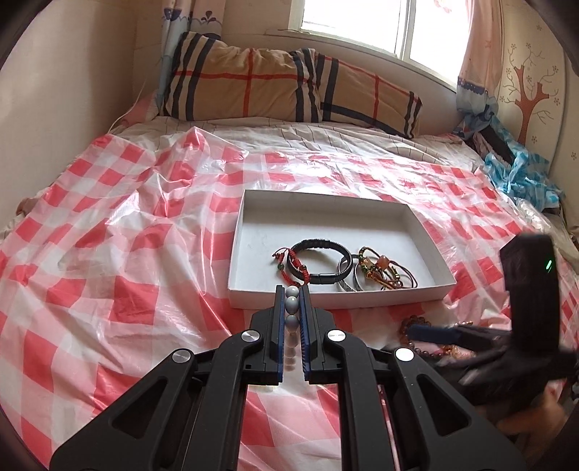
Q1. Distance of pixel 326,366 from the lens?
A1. 6.8 cm

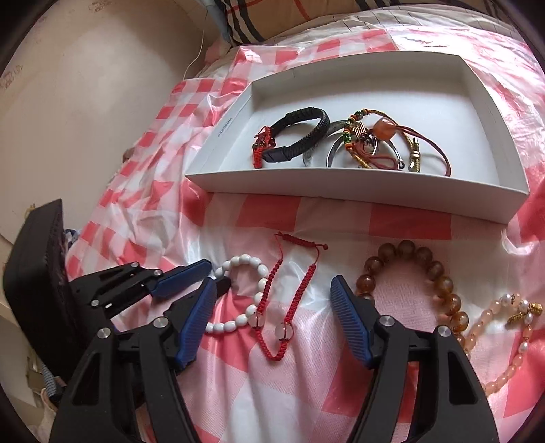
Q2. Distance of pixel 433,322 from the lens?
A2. 7.8 cm

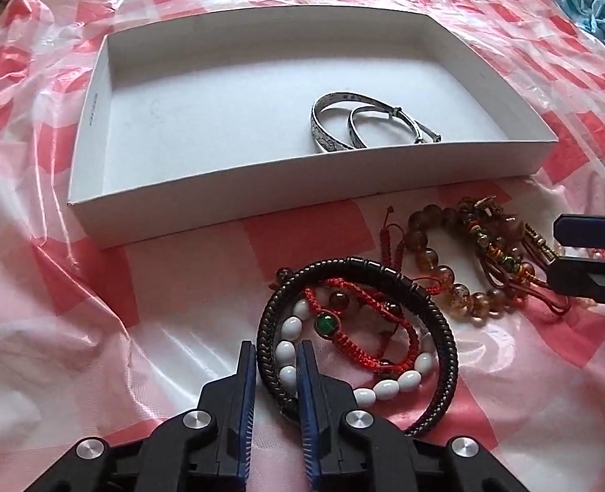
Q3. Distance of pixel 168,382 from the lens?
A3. 11.2 cm

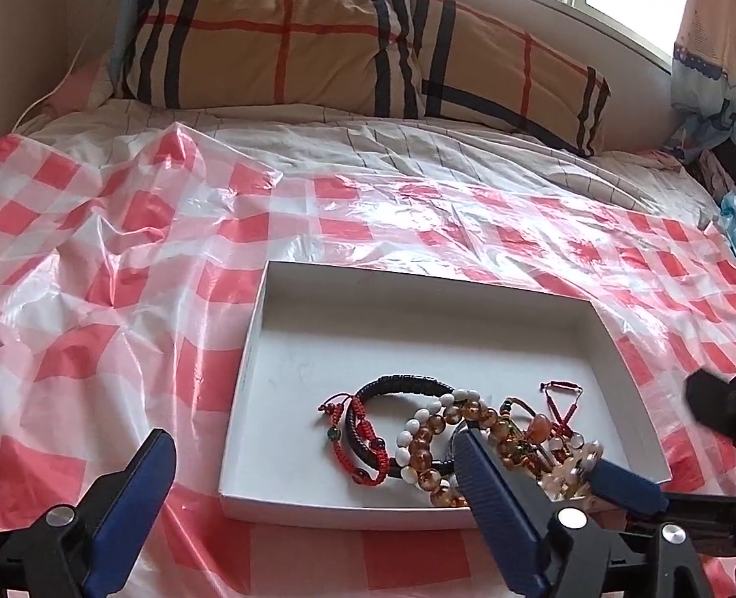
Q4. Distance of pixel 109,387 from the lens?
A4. 19.8 cm

